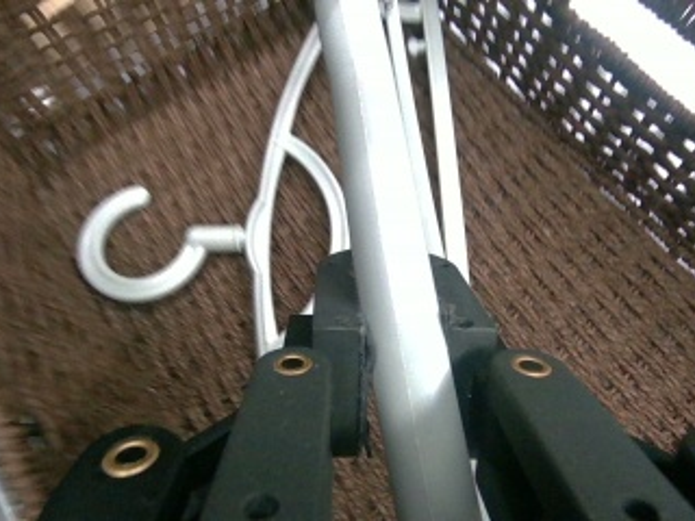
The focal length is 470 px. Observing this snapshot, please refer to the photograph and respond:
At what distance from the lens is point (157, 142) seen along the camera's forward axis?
25.7cm

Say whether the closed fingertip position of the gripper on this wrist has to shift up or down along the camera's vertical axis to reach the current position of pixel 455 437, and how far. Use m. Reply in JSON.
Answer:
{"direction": "down", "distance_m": 0.022}

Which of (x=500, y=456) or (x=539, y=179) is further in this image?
(x=539, y=179)

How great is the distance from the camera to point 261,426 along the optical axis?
0.197ft

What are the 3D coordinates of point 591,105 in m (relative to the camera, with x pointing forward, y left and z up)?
(0.236, -0.122, 0.078)

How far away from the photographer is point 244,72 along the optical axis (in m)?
0.27

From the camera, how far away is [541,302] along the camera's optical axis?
237 mm

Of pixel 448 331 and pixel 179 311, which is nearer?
pixel 448 331

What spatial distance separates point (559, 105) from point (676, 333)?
0.427 ft

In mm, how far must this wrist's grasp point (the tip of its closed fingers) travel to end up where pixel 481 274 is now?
143

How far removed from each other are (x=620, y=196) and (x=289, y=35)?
208 mm

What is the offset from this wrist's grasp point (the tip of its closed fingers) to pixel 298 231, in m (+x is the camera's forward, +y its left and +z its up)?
(0.134, 0.034, 0.022)

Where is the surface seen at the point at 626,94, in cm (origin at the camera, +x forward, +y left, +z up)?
(21.7, -12.8, 7.6)

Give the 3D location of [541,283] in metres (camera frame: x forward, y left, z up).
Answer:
(0.240, -0.099, -0.012)

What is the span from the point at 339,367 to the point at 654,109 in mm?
206

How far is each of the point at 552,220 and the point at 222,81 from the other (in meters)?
0.20

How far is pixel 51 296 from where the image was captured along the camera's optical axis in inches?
6.92

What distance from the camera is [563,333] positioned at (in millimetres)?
233

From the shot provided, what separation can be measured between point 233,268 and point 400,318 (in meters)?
0.17

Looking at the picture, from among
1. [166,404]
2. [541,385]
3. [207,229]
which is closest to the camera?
[541,385]

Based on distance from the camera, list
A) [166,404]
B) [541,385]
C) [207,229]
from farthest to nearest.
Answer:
[207,229] → [166,404] → [541,385]

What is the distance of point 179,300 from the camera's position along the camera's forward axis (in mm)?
230

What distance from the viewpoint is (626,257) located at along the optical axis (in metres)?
0.24

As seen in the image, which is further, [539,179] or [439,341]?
[539,179]

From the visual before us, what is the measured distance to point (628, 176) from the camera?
0.24 meters

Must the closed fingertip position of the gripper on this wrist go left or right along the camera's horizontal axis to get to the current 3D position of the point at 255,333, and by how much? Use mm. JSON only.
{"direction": "left", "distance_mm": 53}

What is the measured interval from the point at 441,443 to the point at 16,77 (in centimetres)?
25.8
